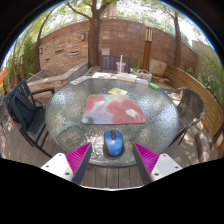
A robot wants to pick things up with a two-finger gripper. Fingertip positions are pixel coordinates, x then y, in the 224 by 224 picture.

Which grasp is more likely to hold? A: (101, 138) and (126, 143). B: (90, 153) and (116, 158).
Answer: A

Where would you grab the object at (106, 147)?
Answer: [[100, 142], [127, 145]]

